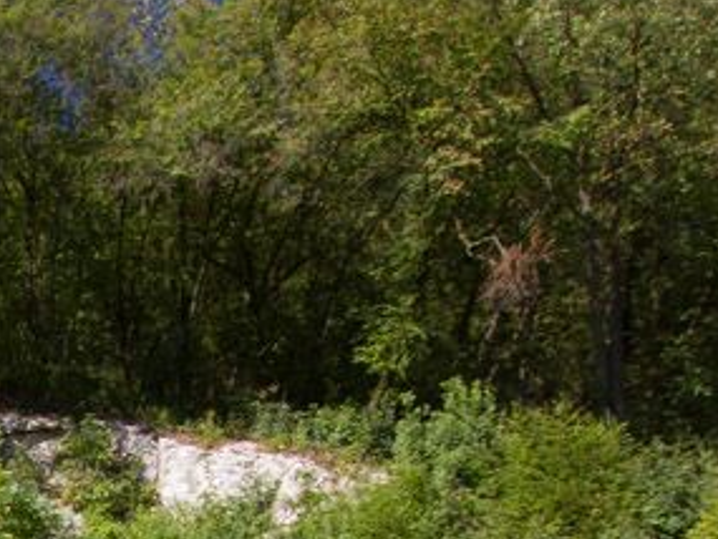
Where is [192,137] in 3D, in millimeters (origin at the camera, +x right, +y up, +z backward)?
(-3219, 2493, -21085)

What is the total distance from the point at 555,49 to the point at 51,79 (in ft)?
31.4

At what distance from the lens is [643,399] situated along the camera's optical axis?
2314 centimetres

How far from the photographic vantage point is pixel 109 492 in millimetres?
18856

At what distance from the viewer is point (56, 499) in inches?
750

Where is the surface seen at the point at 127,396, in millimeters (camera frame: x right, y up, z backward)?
(-4960, -2706, -22796)

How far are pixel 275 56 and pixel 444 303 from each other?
7.06 meters

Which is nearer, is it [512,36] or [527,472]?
[527,472]

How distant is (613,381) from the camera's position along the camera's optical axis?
68.7ft

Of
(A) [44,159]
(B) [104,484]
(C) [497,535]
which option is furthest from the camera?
(A) [44,159]

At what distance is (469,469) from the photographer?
16.4m

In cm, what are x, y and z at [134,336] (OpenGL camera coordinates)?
(-522, -154, -2496)

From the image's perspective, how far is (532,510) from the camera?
1472 cm

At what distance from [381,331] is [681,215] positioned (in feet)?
20.6

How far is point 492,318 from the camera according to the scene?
25.1 m

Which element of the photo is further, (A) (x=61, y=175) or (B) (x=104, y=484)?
(A) (x=61, y=175)

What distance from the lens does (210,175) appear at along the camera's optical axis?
21.4 m

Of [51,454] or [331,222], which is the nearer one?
[51,454]

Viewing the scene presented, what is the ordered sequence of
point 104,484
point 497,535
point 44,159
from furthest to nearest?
point 44,159, point 104,484, point 497,535

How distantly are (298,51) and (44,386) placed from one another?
8612 mm

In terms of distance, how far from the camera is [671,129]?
788 inches

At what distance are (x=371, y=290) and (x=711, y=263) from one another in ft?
23.3

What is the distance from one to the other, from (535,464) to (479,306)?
10.7m
